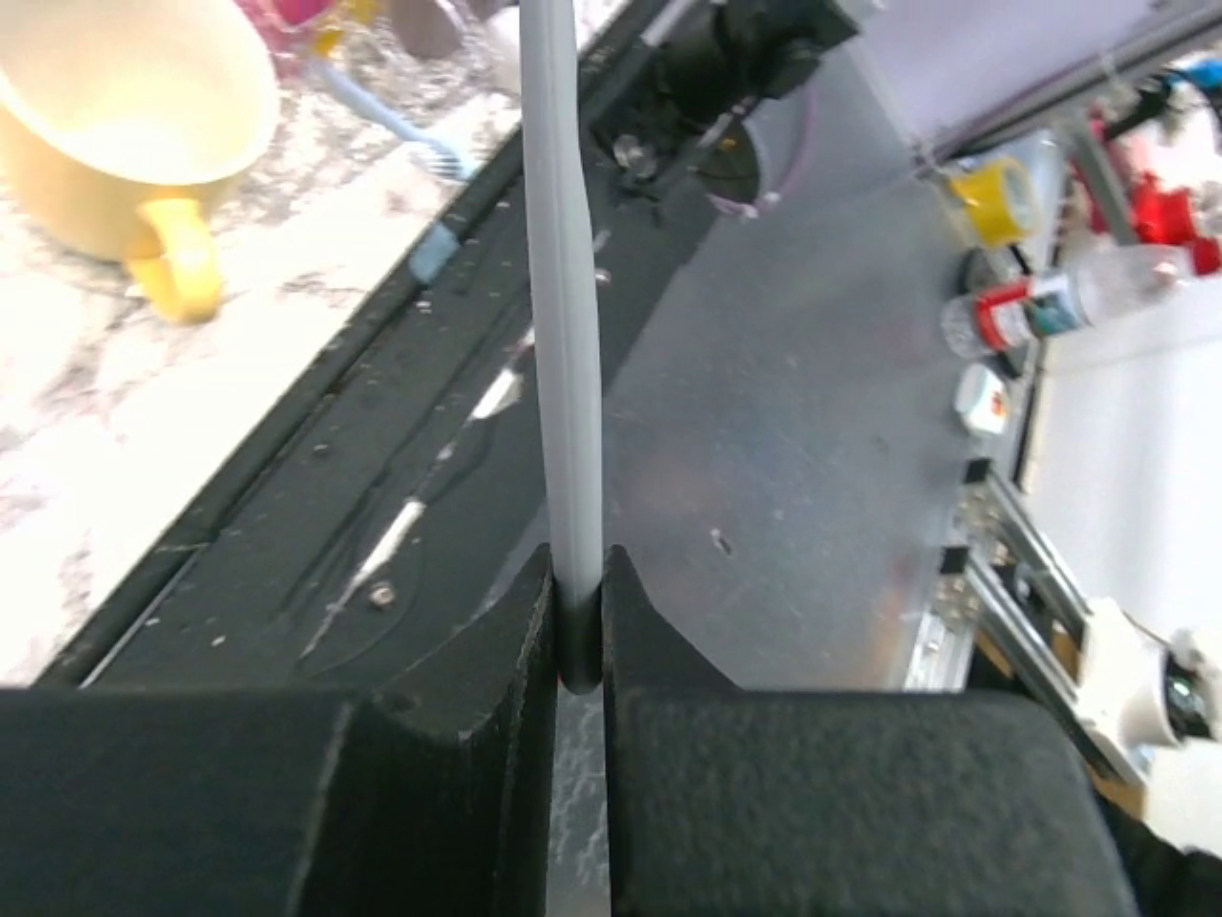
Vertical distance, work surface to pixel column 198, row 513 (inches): 0.0
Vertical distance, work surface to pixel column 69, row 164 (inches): 3.9
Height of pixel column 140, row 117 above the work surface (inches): 1.0
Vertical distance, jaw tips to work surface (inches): 9.4
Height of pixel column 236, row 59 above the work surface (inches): 3.8
